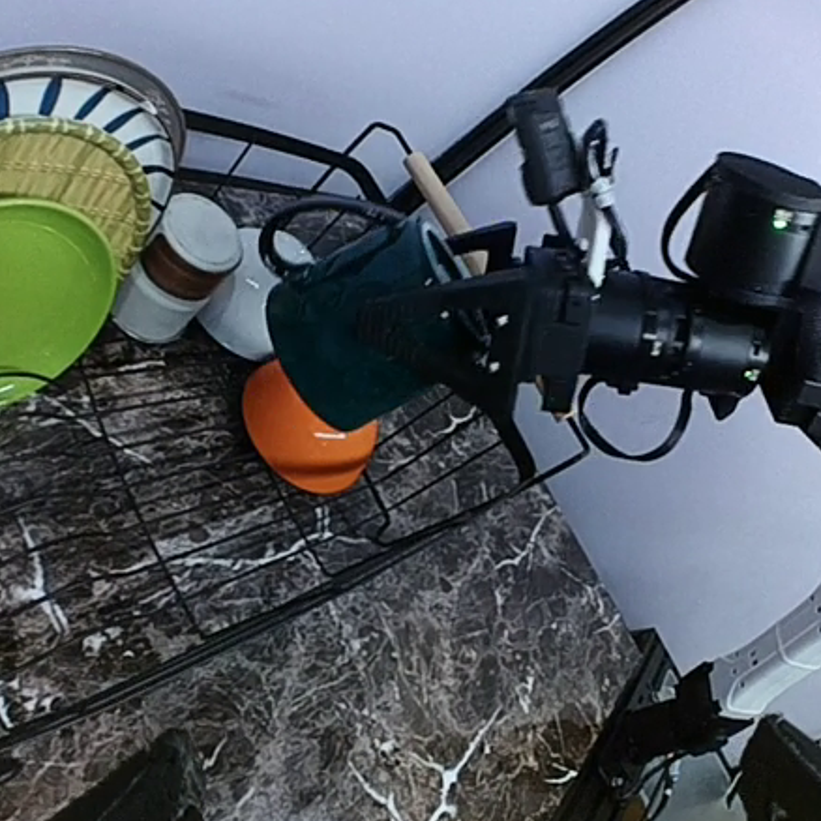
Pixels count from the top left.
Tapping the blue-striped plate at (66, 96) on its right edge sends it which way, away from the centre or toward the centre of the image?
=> away from the centre
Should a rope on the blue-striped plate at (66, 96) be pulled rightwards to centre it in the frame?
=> yes
